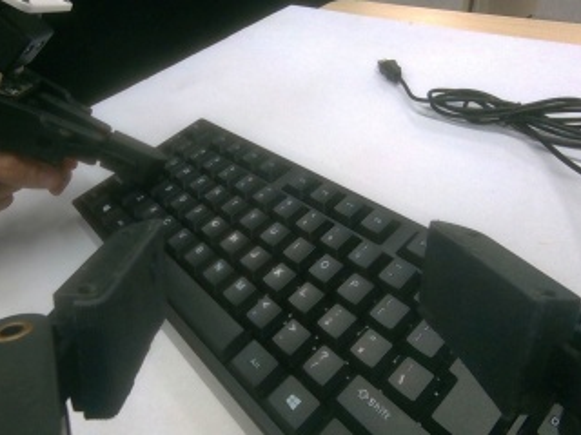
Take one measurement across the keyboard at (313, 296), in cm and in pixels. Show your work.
Physical size ≈ 12.6 cm
Edge pixels: (216, 377), (406, 220)
Size in pixels = √((406 − 216)² + (377 − 220)²) = 246 px
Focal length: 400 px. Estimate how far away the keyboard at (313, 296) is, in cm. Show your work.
Depth = focal length × physical size / size in pixels = 400 × 12.6 / 246 = 20.5 cm
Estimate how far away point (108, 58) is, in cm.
50.6
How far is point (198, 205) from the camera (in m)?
0.253
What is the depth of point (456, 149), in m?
0.275
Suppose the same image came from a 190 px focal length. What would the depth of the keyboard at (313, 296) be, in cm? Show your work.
Depth = focal length × physical size / size in pixels = 190 × 12.6 / 246 = 9.7 cm
